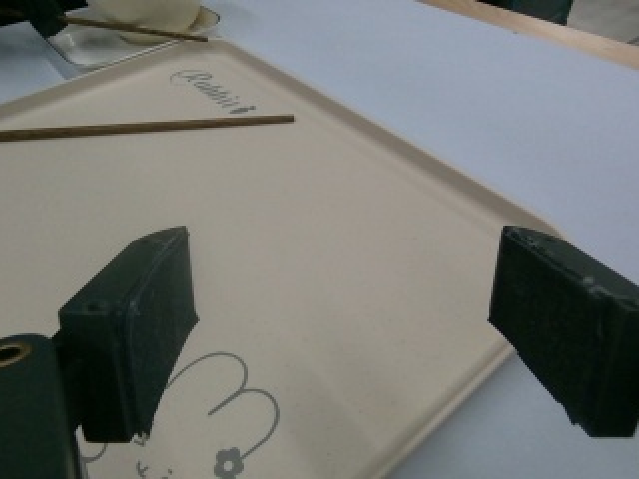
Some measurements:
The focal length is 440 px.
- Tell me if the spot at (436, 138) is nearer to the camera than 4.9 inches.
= No.
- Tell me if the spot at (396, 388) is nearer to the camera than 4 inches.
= No.
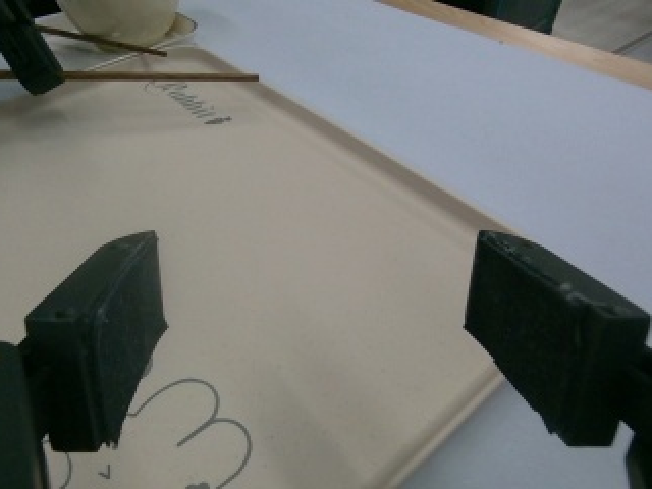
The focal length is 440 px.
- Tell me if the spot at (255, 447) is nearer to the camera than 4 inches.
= No.
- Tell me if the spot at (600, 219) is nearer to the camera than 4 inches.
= No.
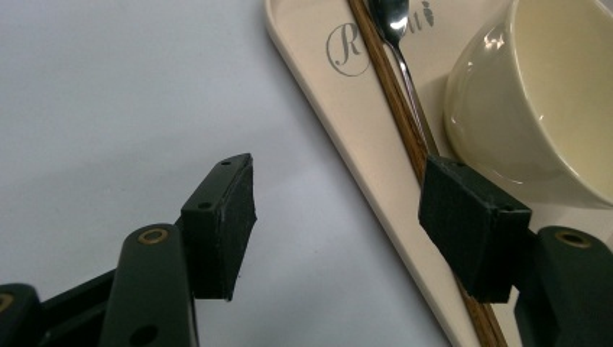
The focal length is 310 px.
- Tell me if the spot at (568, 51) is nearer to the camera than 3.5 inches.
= No.
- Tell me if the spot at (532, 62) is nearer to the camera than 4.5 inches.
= No.
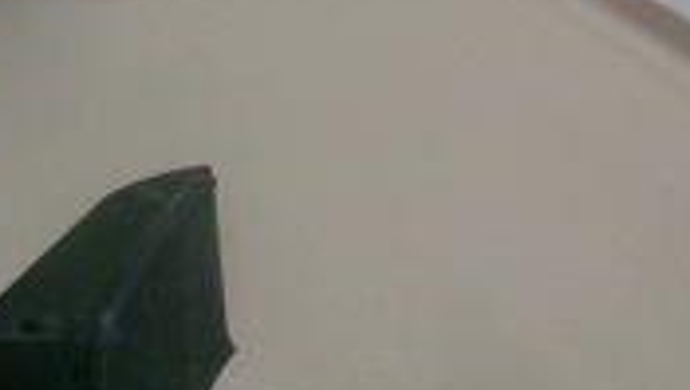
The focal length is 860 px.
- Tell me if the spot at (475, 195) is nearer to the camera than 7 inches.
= No.
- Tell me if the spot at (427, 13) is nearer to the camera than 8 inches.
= No.
